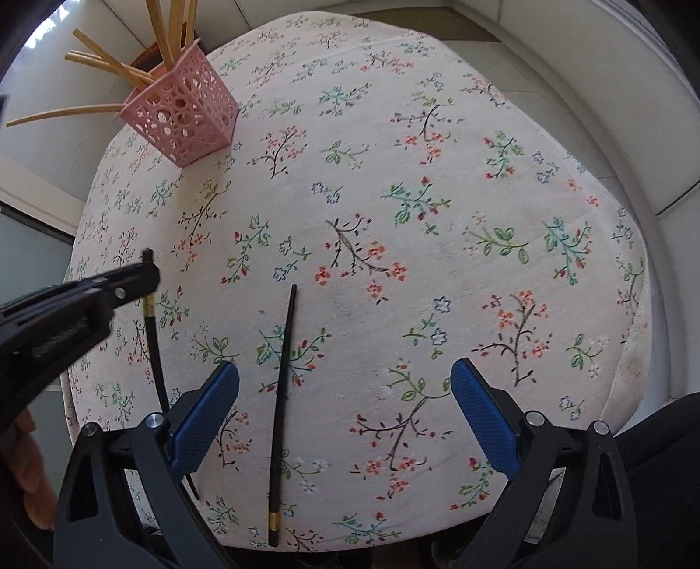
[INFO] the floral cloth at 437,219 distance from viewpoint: 15.7 cm
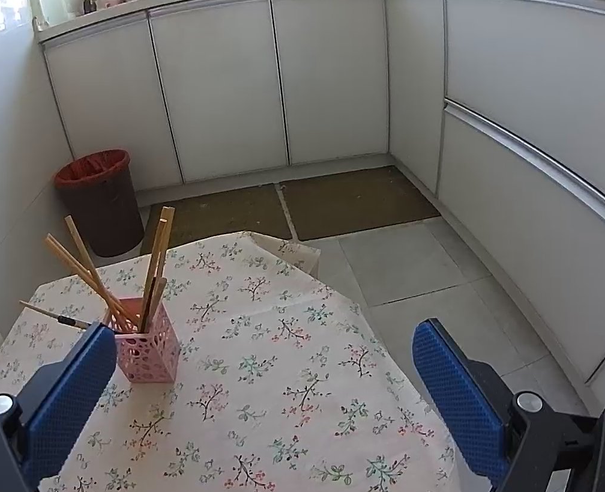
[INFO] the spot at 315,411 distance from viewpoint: 41.4 cm
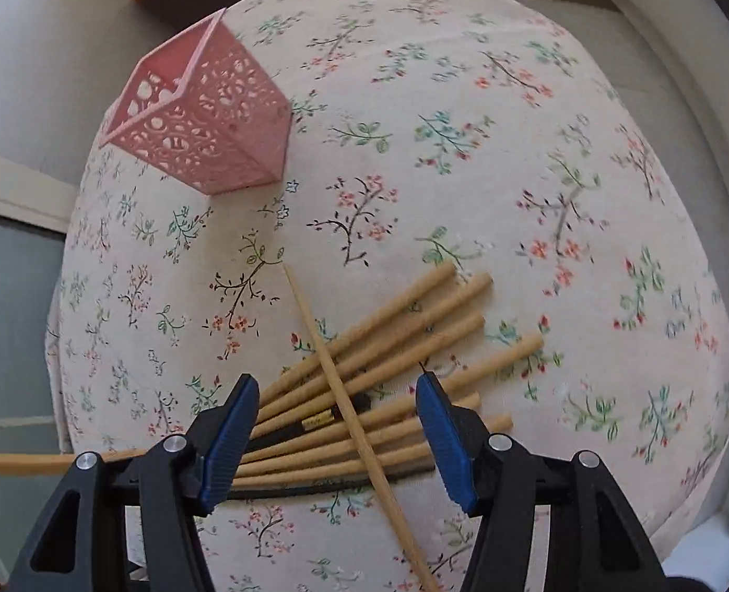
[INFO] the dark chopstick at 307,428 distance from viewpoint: 17.9 cm
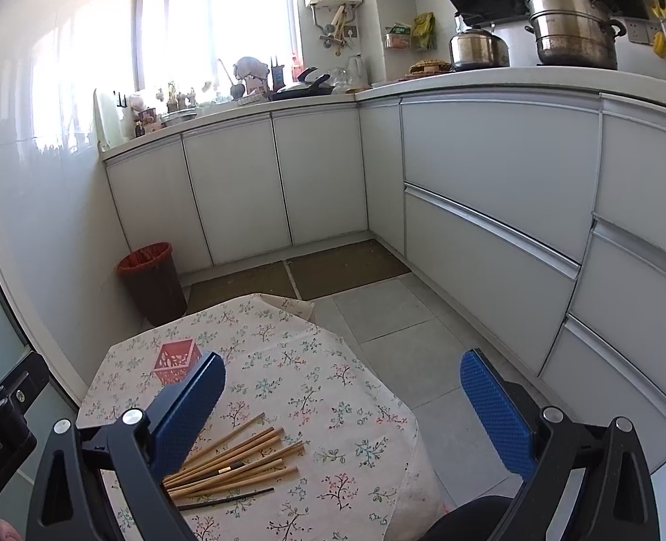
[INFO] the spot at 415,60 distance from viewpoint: 132.9 cm
